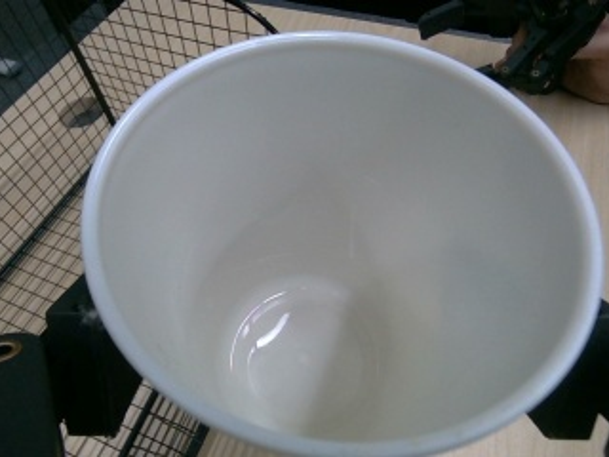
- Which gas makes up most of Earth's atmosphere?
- Nitrogen makes up most of Earth's atmosphere.
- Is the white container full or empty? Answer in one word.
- Empty
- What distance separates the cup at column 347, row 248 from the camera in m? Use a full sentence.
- The distance from the camera to the cup at column 347, row 248 is 0.107 meters.
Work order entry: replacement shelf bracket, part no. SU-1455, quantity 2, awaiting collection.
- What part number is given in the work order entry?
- The part number is SU-1455.
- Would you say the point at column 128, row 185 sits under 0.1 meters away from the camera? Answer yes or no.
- yes
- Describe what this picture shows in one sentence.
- A white, round-rimmed container is seen from above between dark gripper parts, with a black wire mesh basket and a light wood-look surface behind it.
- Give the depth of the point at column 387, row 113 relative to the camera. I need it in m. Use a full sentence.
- Along the camera's viewing axis, the point at column 387, row 113 is 0.074 meters out.
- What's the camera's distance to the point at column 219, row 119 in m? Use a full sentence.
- The depth at the point at column 219, row 119 is 0.070 meters.
